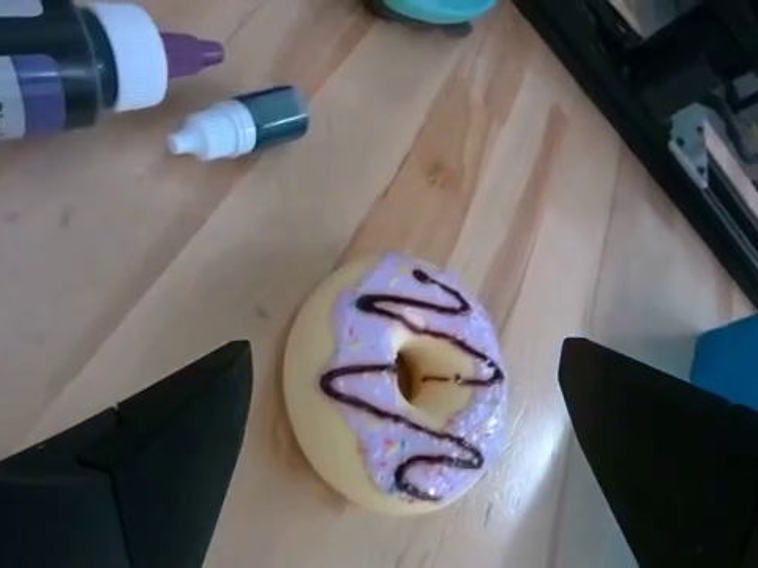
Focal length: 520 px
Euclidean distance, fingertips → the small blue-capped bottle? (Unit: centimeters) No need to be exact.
10 cm.
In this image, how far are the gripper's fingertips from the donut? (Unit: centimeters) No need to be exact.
4 cm.
